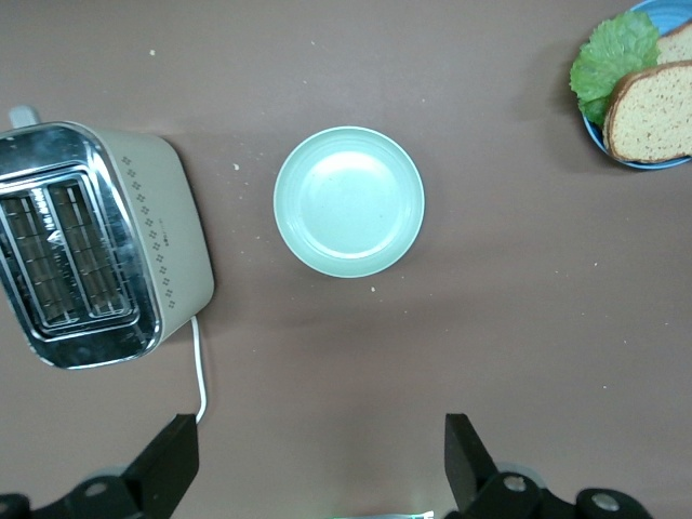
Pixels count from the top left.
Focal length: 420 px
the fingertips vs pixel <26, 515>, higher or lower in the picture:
higher
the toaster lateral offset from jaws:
left 25.0 centimetres
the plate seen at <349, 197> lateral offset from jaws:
right 1.0 centimetres
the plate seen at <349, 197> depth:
57.0 centimetres
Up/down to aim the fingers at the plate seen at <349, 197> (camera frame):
up
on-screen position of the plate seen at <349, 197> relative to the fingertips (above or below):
above
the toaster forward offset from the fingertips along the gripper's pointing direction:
28.4 centimetres
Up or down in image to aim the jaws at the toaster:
up
